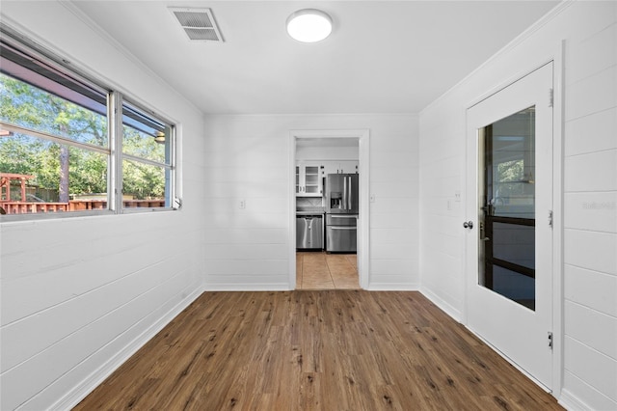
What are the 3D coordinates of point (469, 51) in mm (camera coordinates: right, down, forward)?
(1277, -1223, 2168)

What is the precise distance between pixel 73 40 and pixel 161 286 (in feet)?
6.66

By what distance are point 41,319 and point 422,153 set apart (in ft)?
12.7

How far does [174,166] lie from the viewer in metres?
3.07

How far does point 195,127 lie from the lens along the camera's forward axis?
11.3ft

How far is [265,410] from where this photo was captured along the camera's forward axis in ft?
5.17

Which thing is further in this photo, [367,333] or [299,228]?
[299,228]

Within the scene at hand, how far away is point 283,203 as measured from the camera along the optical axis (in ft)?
12.2

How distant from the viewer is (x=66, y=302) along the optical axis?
160 centimetres

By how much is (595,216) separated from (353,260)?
448cm

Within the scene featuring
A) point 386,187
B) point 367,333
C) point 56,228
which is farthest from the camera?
point 386,187

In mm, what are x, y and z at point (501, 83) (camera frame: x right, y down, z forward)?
(1525, -962, 2150)

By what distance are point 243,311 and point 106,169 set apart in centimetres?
190

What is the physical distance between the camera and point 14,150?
1.42m

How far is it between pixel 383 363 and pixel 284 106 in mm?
2895

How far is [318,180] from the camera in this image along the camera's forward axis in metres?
6.73

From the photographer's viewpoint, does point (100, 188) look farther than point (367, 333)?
No

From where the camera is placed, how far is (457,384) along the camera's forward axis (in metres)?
1.81

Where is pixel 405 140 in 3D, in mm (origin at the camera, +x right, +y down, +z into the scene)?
(1321, -888, 3717)

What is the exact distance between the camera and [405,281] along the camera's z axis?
12.2 feet

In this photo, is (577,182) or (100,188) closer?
(577,182)

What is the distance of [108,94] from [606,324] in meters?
3.47

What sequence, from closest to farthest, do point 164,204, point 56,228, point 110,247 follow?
point 56,228 < point 110,247 < point 164,204
